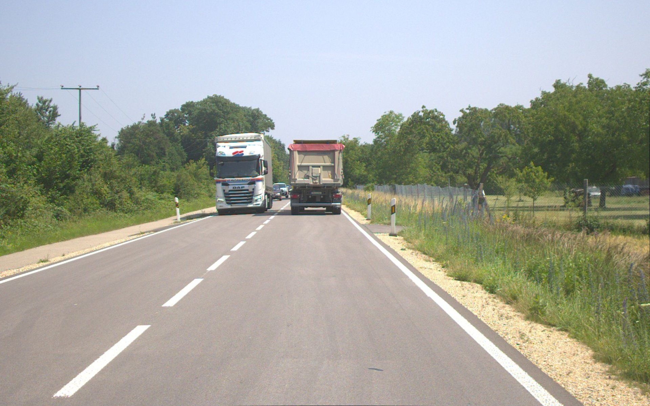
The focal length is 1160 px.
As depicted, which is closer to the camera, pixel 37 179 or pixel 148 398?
pixel 148 398

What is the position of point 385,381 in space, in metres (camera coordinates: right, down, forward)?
(0.48, 1.40, 8.93)

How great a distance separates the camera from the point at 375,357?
10.2 metres

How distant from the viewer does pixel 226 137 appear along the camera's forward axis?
63782mm

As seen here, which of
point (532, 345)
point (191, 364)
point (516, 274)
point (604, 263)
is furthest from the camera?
point (516, 274)

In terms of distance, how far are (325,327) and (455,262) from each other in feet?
36.9

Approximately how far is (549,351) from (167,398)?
4.45 metres

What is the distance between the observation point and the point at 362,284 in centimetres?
1762

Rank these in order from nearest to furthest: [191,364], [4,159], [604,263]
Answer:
[191,364], [604,263], [4,159]

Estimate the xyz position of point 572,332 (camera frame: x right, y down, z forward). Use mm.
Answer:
(2790, 1482, 12931)

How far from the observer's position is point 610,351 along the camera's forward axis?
35.1 feet

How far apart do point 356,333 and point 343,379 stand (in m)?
2.60

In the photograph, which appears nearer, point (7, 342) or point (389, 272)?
point (7, 342)

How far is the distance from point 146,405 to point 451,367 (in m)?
2.85

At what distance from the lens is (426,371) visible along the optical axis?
9485mm

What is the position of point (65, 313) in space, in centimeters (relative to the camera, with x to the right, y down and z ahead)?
(-308, 137, 1388)

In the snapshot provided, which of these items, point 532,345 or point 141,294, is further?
point 141,294

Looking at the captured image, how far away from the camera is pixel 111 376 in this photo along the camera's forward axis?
914cm

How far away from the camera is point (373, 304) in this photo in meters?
14.7

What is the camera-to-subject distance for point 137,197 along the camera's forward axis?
2333 inches

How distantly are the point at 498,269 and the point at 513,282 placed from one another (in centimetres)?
273

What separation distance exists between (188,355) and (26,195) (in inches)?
1138

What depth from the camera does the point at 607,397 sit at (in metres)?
8.68
